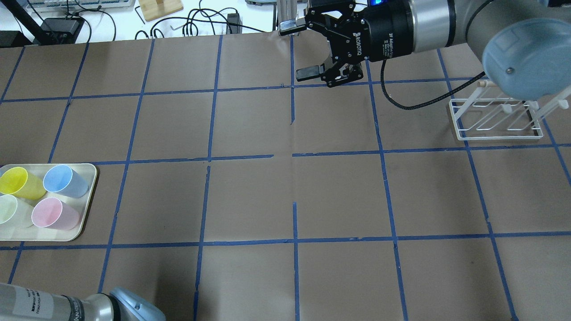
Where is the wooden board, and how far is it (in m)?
(151, 10), 1.264 m
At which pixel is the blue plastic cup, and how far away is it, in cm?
(61, 179), 84.4 cm
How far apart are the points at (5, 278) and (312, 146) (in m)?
0.861
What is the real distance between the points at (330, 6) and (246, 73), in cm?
65.9
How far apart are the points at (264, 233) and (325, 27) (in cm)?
54.0
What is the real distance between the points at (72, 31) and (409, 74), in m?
1.276
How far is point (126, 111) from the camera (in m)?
0.984
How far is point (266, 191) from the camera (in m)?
0.843
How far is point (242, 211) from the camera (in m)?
0.827
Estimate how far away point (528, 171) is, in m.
0.831
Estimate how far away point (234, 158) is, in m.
0.893
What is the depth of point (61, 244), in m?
0.811
